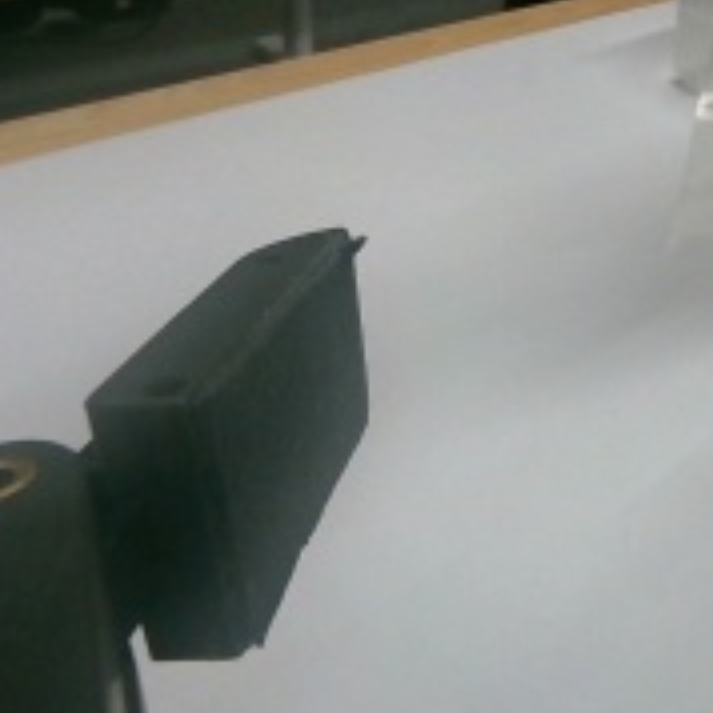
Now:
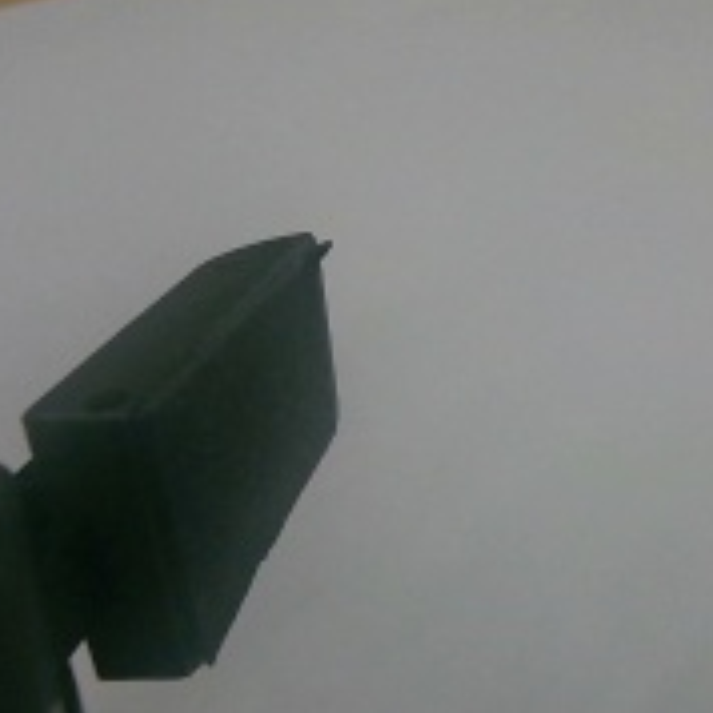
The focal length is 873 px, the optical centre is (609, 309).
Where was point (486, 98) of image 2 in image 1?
[408, 265]
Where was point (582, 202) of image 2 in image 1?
[482, 371]
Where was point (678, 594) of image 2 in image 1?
out of view
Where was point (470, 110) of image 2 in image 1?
[392, 277]
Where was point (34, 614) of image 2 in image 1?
on the gripper
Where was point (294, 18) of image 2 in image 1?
[242, 181]
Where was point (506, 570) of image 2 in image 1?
out of view
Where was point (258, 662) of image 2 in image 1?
out of view
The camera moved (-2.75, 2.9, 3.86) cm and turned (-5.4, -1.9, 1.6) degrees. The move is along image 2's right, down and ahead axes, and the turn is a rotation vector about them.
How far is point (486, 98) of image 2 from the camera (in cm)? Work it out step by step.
In image 1: (408, 265)
Lens distortion: small
Without the rotation = (408, 265) rotated by (5.4, 1.9, -1.6) degrees = (434, 188)
Disparity in y = 188 - 98 = 90 px
Pixels from centre = 188 - 309 = -121 px
Depth = (focal length · move down - pixels from centre · move ahead) / disparity = (873 · 2.9 - (-121) · 3.86) / 90 = (2531.7 - (-467.06)) / 90 = 2998.76 / 90 = 33.3 cm
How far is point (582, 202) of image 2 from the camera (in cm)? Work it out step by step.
In image 1: (482, 371)
Lens distortion: small
Without the rotation = (482, 371) rotated by (5.4, 1.9, -1.6) degrees = (512, 292)
Disparity in y = 292 - 202 = 90 px
Pixels from centre = 292 - 309 = -17 px
Depth = (focal length · move down - pixels from centre · move ahead) / disparity = (873 · 2.9 - (-17) · 3.86) / 90 = (2531.7 - (-65.62)) / 90 = 2597.32 / 90 = 28.9 cm
